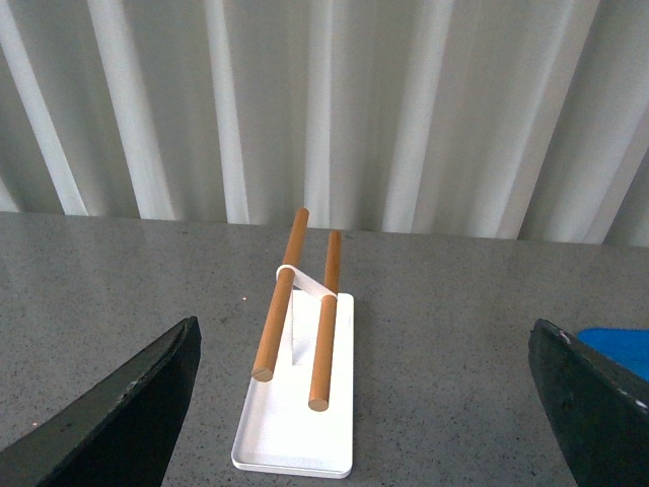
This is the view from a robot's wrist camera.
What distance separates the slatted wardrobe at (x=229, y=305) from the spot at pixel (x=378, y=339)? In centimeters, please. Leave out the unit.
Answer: Not in view.
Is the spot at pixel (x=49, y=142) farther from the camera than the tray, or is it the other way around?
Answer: spot at pixel (x=49, y=142)
